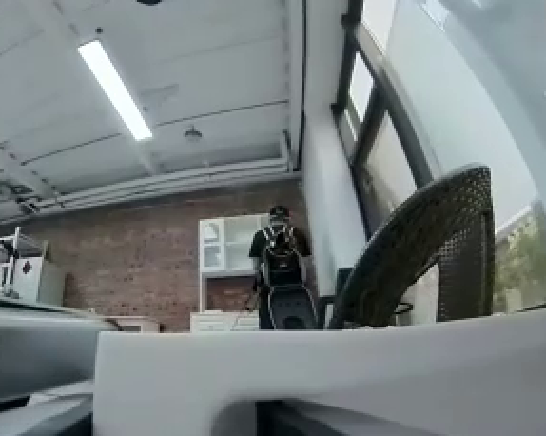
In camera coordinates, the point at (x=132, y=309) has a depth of 309 centimeters.
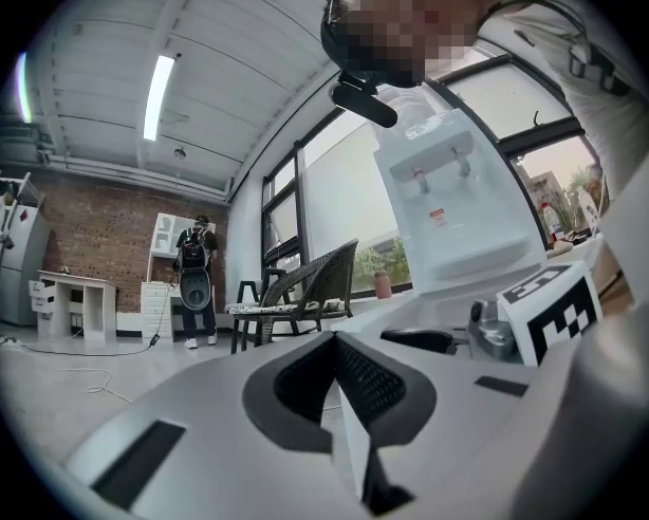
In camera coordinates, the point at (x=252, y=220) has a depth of 221 centimeters.
